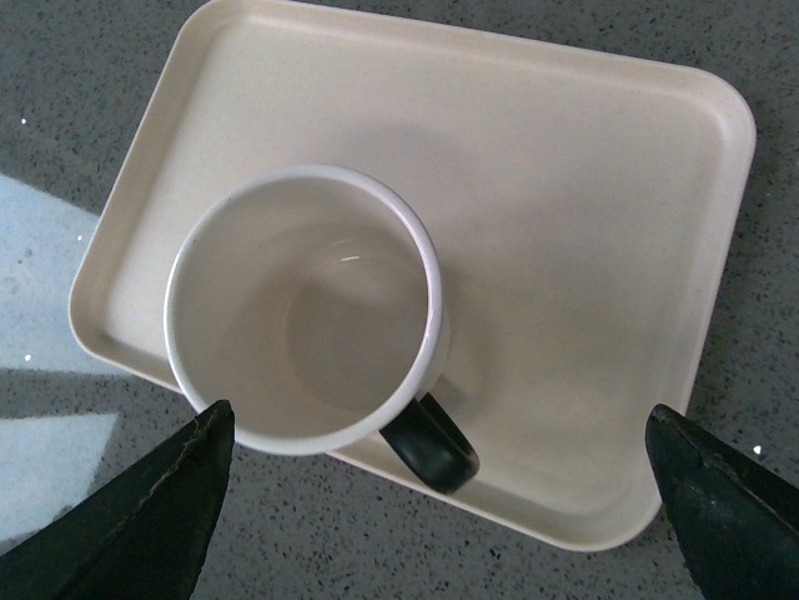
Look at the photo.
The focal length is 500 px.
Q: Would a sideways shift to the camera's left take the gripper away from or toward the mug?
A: Toward.
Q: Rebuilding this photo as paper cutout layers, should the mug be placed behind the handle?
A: Yes.
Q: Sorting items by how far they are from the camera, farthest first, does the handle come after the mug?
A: Yes.
